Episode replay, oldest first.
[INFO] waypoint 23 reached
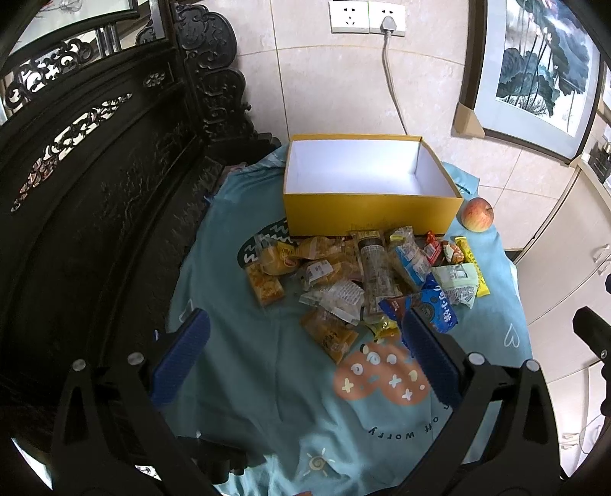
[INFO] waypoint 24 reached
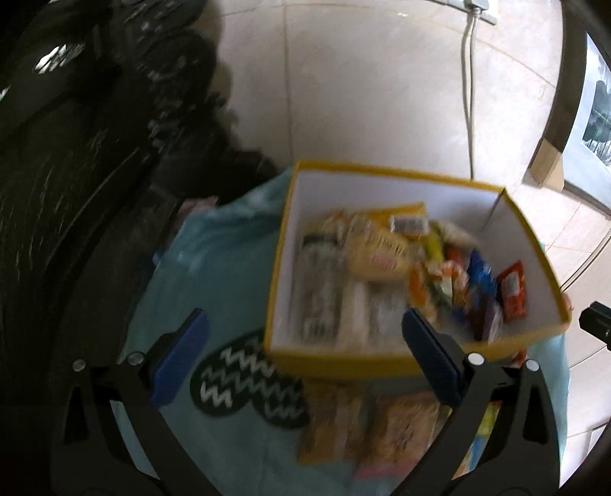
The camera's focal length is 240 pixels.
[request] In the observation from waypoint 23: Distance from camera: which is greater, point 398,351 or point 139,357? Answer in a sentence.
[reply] Ranking point 398,351 and point 139,357 by depth, the farther comes out as point 398,351.
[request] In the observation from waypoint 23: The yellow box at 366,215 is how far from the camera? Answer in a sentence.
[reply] Looking through the camera, the yellow box at 366,215 is about 39.4 centimeters away.
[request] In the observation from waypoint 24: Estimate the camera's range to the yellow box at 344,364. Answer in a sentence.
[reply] From where the picture was taken, the yellow box at 344,364 is about 13.9 centimeters away.
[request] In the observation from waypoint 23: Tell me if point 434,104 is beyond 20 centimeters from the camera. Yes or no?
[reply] Yes
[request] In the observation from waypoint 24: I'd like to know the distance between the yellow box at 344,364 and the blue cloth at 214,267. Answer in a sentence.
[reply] The vector from the yellow box at 344,364 to the blue cloth at 214,267 has a length of 24.1 centimeters.
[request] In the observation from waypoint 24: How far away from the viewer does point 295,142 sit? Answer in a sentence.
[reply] Relative to the camera, point 295,142 sits at a depth of 35.5 centimeters.
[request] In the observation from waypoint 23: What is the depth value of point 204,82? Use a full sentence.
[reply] The distance between the camera and point 204,82 comes out to 40.2 centimeters.
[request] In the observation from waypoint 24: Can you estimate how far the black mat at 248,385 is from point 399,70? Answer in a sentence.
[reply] Taking depth into account, point 399,70 and the black mat at 248,385 are 43.8 centimeters apart.
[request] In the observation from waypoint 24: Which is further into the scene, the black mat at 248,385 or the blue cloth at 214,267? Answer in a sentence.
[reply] Between the black mat at 248,385 and the blue cloth at 214,267, the greater distance from the camera belongs to the blue cloth.
